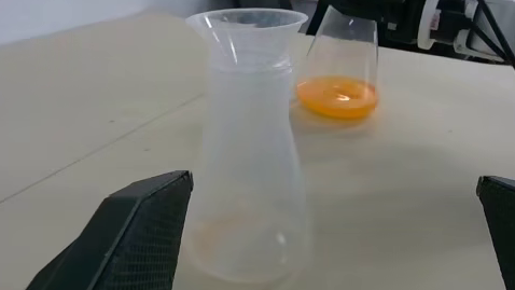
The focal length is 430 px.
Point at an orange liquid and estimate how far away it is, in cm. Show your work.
Location: (335, 97)
Edge pixels: (297, 93), (377, 101)
Size in pixels = sqrt((377 - 297)^2 + (101 - 93)^2) = 80 px
True size ≈ 8.3 cm
Distance from the camera = focal length * true size / size in pixels = 430 * 8.3 / 80 = 44.6 cm
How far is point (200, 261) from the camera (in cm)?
25.1
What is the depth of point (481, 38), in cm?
35.0
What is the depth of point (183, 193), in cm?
9.4
